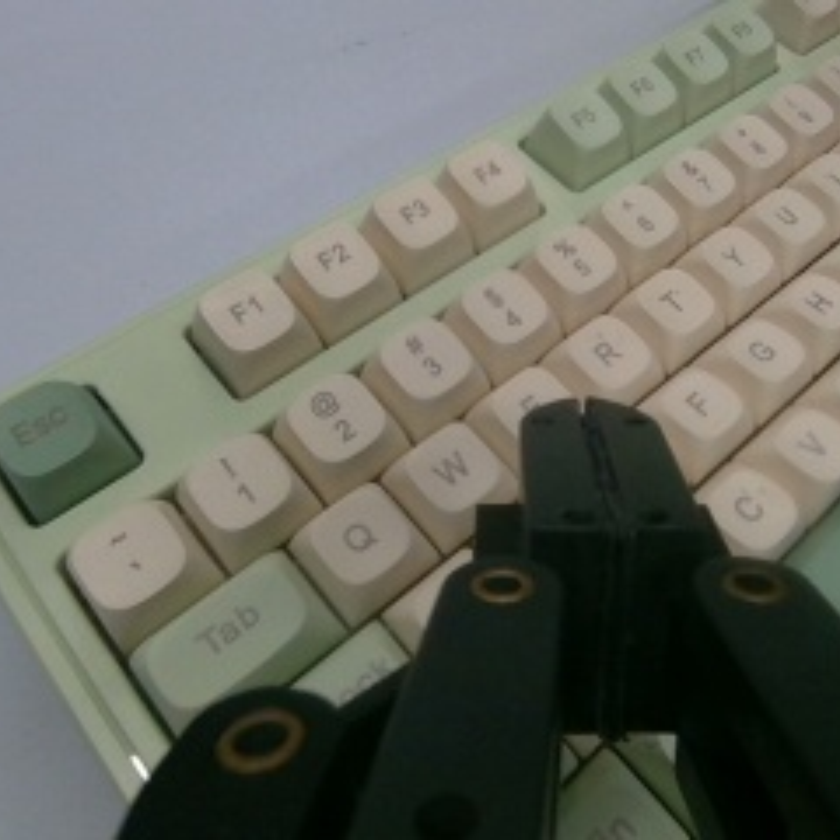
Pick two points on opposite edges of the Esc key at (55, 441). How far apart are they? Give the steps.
Physical span ~ 1.9 cm
Opposite edges: (23, 393), (89, 492)
Span in the image = sqrt((89 - 23)**2 + (492 - 393)**2) = 119 px
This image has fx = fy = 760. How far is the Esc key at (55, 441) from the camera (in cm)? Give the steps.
Distance = focal length * physical span / span in the image = 760 * 1.9 / 119 = 12.1 cm
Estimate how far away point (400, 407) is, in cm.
13.4
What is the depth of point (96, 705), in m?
0.111
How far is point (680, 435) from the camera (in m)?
0.135
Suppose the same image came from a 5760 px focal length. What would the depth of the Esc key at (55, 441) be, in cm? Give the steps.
Distance = focal length * physical span / span in the image = 5760 * 1.9 / 119 = 92.0 cm
